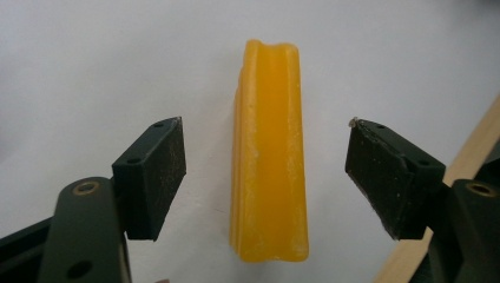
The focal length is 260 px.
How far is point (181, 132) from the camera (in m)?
0.107
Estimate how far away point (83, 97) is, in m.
0.180
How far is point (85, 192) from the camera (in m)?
0.070
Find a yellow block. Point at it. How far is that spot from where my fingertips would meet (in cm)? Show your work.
Where the fingertips would meet: at (261, 130), depth ~ 10.8 cm
Yellow block: at (268, 237), depth ~ 10.4 cm
Ahead = object depth - fingertip depth = 10.4 - 10.8 = -0.4 cm
Right of the fingertips ~ 0.3 cm
Down from the fingertips ~ 4.4 cm
Total distance = sqrt(ahead**2 + right**2 + down**2) = sqrt((-0.4)**2 + 0.3**2 + 4.4**2) = 4.4 cm
